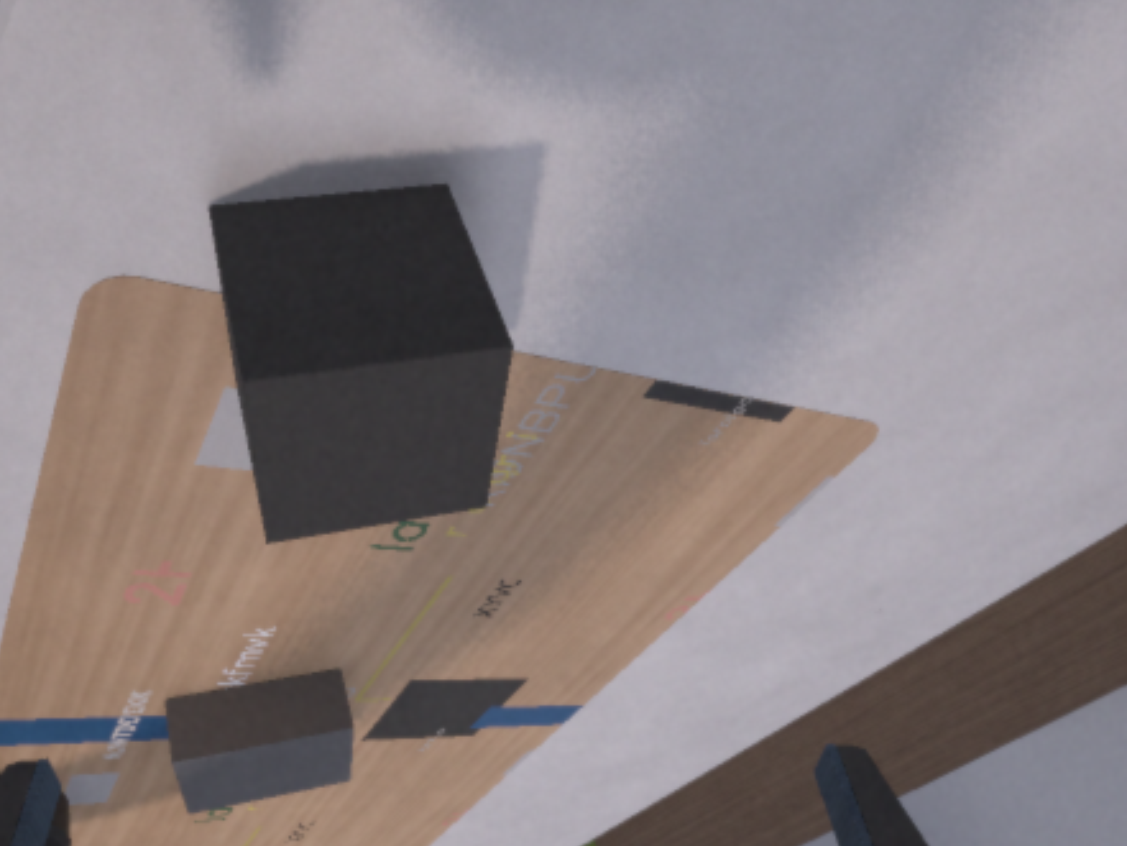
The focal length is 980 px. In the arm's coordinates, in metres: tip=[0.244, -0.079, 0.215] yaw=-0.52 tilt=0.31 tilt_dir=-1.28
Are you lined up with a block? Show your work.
Block: at (361, 356)
Going straight down, the gripper lands at: (278, 148)
Gap right in the image ≈ 0.005 m
Gap up in the image ≈ -0.011 m
Image right, in the arm's axes = (cos(yaw), sin(yaw)) = (cos(-0.52), sin(-0.52)) = (0.868, -0.497)
Image up, in the arm's axes = (-sin(yaw), cos(yaw)) = (0.497, 0.868)
Move = gap right × image right + gap up × image up = 0.005 × (0.868, -0.497) + (-0.011) × (0.497, 0.868) = (-0.001, -0.012) m
Goal = tip + move = (0.244, -0.079) + (-0.001, -0.012) = (0.243, -0.091) m
Distance to move = √((-0.001)² + (-0.012)²) = 0.012 m
Lined up (within 0.02 m)? 0.012 < 0.02, so yes
